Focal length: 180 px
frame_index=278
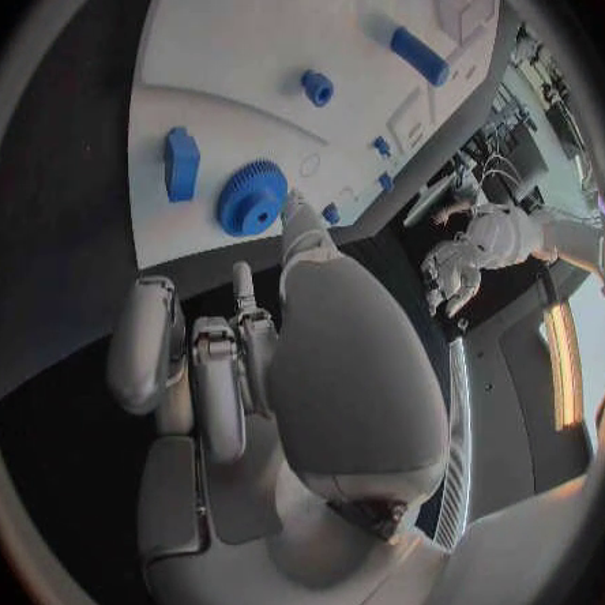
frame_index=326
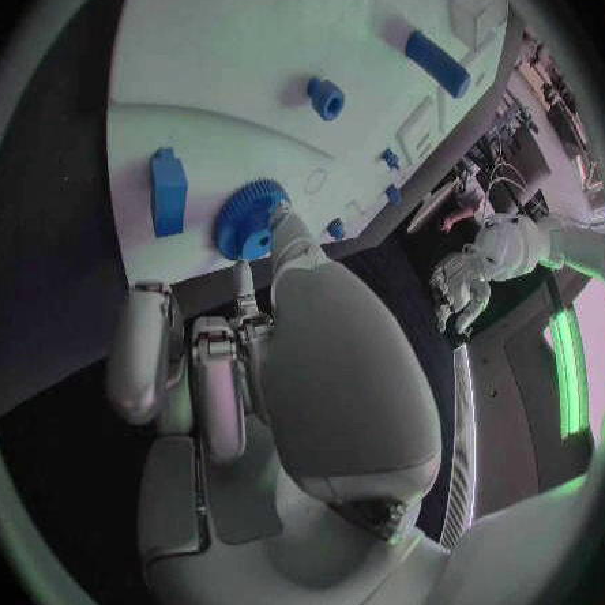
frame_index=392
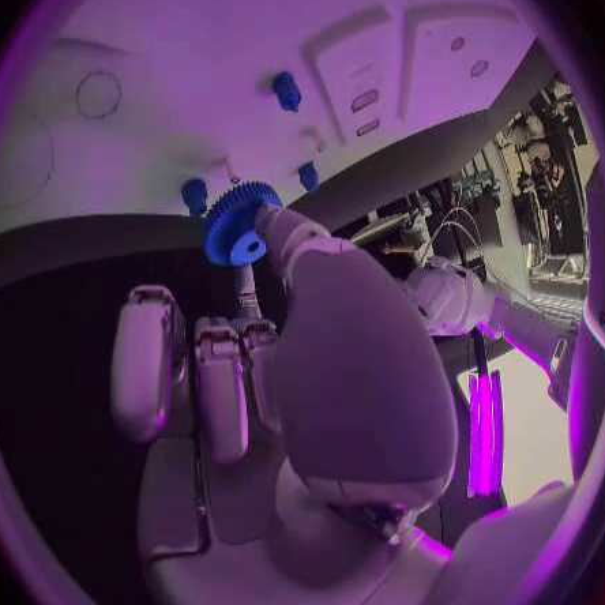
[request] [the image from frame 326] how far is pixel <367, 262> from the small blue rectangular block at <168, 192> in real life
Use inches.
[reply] around 58.9in
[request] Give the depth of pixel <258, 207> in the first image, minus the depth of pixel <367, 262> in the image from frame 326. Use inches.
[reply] -51.0in
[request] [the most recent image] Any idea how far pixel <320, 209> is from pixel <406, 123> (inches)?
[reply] around 8.6in
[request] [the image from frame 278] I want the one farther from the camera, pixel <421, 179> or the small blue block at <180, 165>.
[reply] pixel <421, 179>
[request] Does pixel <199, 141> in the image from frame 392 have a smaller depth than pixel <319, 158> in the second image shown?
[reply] yep
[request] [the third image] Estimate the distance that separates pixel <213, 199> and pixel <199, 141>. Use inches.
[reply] around 2.9in
